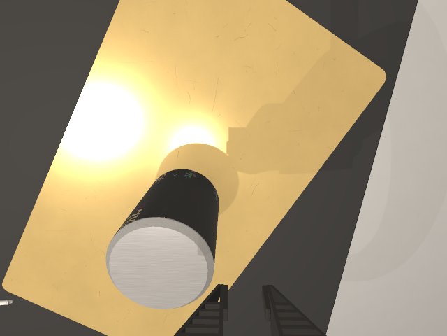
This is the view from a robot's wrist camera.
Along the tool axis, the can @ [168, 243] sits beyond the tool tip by 1 inch.
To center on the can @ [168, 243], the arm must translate left.
